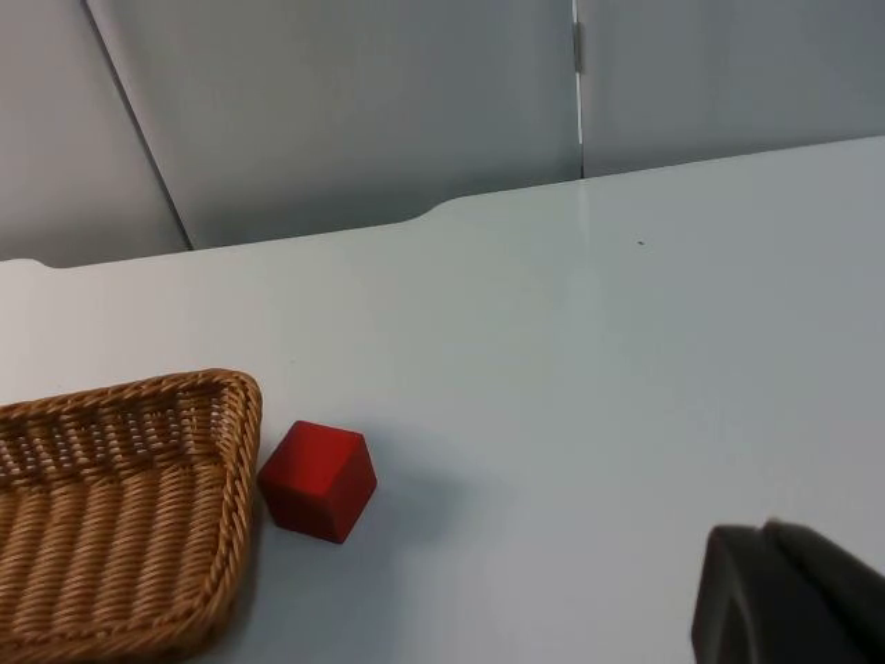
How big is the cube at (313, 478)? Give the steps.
True size ≈ 7.0 cm
Opposite edges: (264, 464), (371, 495)
Size in the image = √((371 - 264)² + (495 - 464)²) = 111 px
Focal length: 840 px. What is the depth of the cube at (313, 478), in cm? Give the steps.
Depth = focal length × true size / size in the image = 840 × 7.0 / 111 = 53.0 cm
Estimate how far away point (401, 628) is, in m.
0.46
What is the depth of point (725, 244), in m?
0.69
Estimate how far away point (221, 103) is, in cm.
77.2
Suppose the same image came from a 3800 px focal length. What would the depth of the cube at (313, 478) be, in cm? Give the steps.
Depth = focal length × true size / size in the image = 3800 × 7.0 / 111 = 239.6 cm
